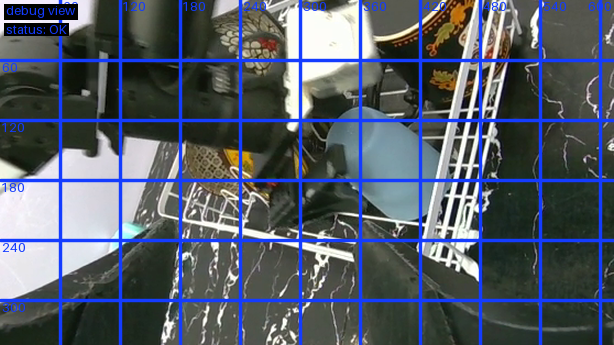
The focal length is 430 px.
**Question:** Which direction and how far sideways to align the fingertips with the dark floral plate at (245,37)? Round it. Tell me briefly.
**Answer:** 2 centimeters left, more or less.

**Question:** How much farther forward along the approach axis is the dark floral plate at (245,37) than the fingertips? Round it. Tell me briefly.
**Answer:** 35 centimeters.

